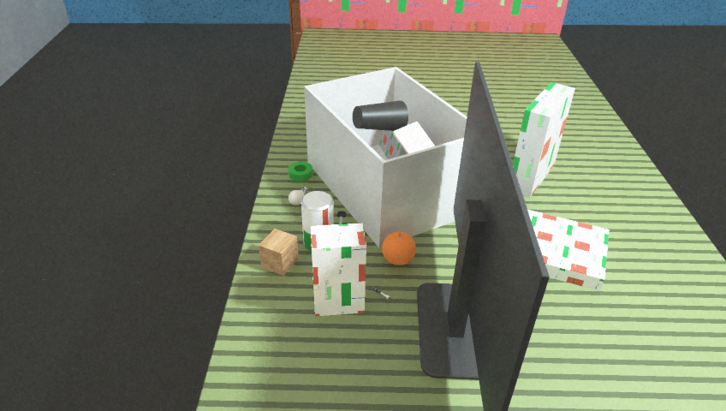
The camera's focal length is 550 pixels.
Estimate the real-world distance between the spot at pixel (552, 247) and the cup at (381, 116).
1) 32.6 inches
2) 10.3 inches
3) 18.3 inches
3
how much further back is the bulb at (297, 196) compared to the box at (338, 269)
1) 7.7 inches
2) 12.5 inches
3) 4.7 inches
2
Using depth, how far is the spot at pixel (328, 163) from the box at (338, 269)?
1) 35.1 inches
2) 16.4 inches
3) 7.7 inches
2
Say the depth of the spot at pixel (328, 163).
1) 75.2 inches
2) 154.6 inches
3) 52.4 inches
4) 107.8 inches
3
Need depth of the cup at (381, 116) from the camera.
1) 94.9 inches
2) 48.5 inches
2
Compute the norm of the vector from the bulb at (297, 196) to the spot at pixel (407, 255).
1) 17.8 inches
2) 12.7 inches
2
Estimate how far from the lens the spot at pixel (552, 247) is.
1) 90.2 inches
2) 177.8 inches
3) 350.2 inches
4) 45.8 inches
4
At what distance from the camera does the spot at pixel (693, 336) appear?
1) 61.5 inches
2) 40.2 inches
2
